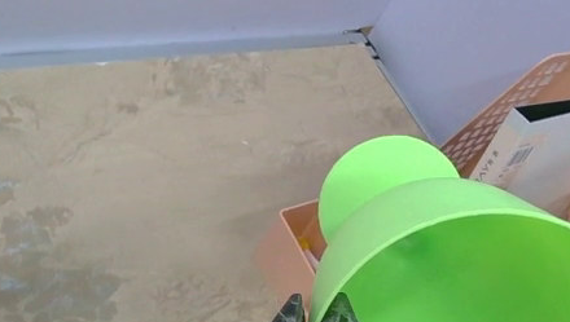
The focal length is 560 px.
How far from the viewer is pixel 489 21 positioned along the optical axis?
0.770 meters

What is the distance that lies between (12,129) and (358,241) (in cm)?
54.4

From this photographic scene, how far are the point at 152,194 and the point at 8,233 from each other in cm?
13.7

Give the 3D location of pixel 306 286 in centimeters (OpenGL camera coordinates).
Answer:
(2.1, -11.9, -51.9)

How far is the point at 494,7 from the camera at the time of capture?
758 millimetres

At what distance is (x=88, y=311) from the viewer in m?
0.508

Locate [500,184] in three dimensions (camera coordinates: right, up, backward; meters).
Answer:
(0.174, -0.019, -0.433)

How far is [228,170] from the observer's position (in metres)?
0.659

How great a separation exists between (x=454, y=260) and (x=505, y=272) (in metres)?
0.019

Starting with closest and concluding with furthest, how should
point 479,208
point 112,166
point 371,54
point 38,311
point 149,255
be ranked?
point 479,208
point 38,311
point 149,255
point 112,166
point 371,54

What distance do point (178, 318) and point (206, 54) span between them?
365 millimetres

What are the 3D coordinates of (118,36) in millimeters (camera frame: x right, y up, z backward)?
(-195, 146, -706)

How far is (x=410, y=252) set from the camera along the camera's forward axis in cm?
18.5

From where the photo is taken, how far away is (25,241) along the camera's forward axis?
0.528 metres

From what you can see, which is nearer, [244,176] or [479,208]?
[479,208]

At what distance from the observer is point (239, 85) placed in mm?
744

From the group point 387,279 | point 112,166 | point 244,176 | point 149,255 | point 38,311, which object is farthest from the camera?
point 244,176

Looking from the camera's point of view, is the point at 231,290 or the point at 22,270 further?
the point at 231,290

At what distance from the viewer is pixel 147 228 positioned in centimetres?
57.9

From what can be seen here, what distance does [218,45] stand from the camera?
0.777 m

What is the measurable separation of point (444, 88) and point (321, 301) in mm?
782

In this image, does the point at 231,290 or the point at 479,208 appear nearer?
the point at 479,208

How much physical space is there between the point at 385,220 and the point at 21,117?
21.92 inches
